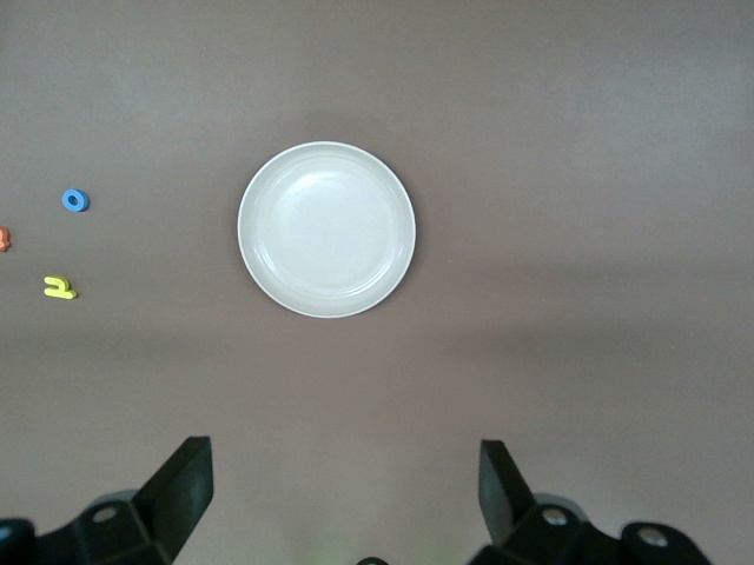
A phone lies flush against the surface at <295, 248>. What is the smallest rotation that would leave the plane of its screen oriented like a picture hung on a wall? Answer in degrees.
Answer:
88
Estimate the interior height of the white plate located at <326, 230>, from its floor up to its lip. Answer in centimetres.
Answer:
1.8
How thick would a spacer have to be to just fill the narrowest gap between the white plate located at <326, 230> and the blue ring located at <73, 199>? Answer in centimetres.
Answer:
18.1
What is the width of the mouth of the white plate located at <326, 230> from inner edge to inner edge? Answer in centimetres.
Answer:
18.4
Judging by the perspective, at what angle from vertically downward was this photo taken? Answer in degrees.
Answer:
14
